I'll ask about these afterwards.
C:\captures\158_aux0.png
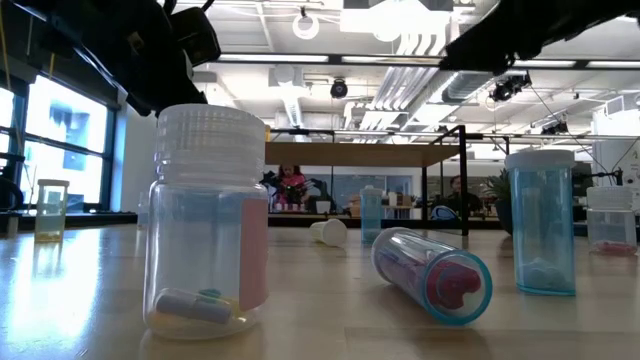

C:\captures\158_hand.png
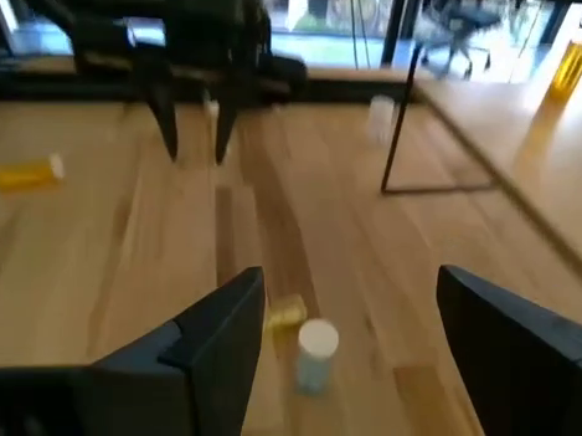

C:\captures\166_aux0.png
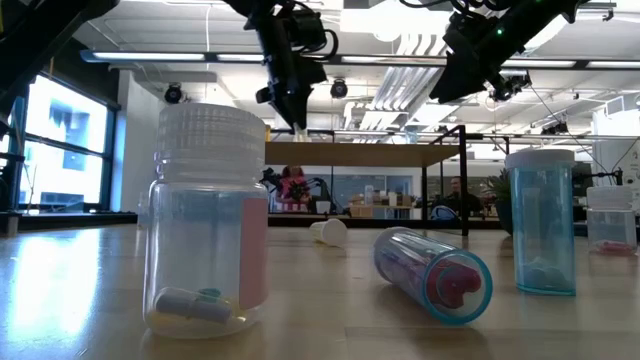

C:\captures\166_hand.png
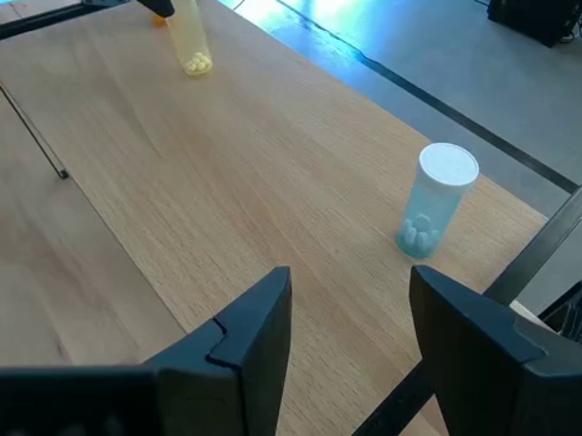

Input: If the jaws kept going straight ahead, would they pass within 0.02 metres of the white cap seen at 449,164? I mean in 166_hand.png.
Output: no
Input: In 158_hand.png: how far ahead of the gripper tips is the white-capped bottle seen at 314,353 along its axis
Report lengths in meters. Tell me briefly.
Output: 0.113 metres or so.
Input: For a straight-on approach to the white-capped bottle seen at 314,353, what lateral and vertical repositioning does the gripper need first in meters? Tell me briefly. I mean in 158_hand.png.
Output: Shift 0.014 metres left and 0.118 metres down.
